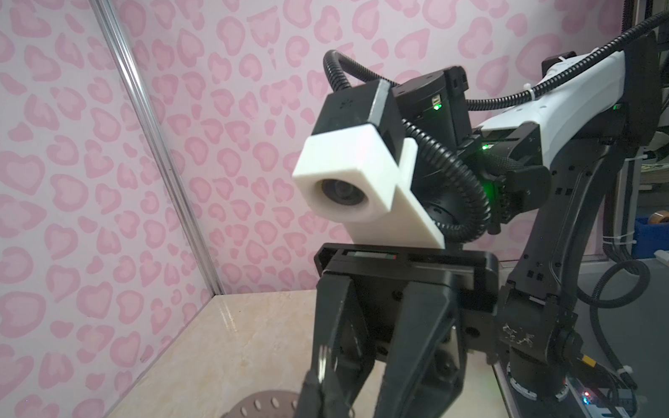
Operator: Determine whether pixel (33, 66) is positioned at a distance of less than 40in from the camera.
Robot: Yes.
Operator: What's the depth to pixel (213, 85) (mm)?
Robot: 698mm.
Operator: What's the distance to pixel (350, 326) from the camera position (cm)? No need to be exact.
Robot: 15cm.
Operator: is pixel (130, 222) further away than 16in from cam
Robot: Yes.
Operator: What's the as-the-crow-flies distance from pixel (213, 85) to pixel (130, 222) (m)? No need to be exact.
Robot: 0.38m.
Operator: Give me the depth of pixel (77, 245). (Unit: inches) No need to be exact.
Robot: 22in.
